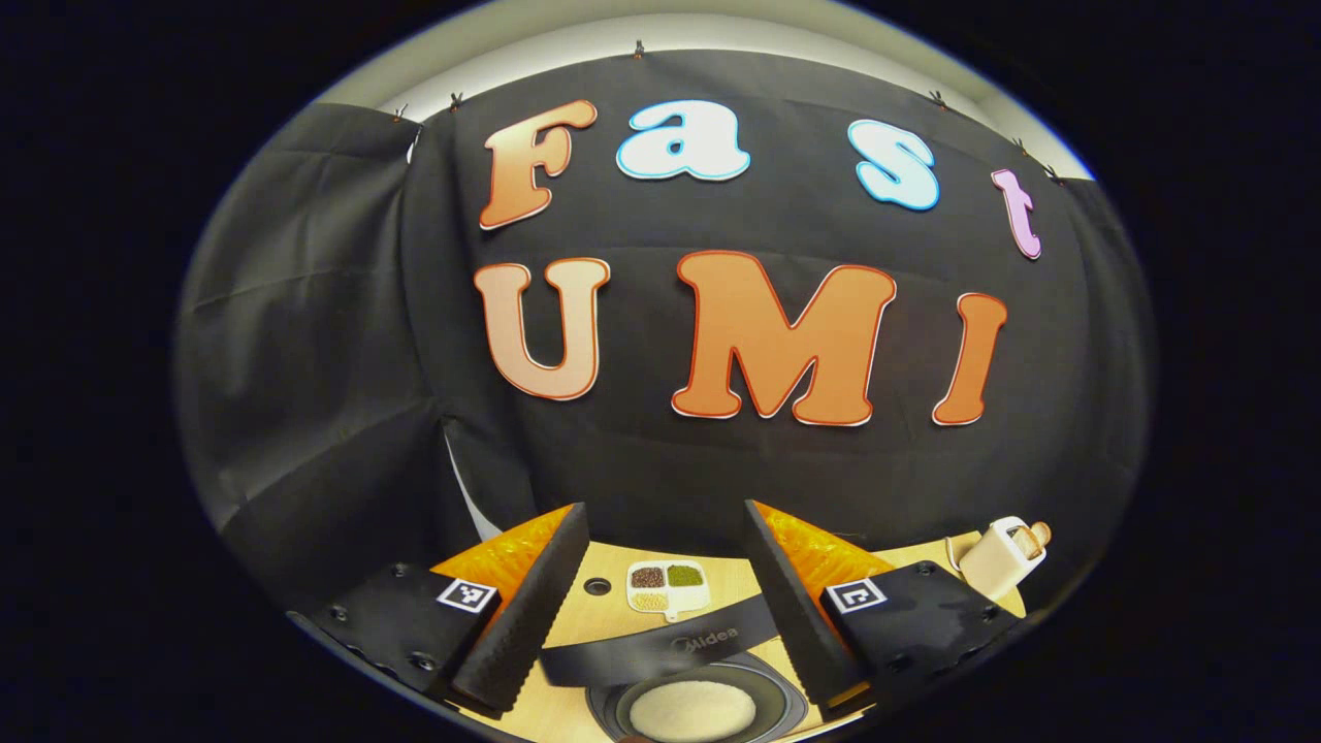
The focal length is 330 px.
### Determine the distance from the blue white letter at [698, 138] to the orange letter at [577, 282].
approximately 0.378 m

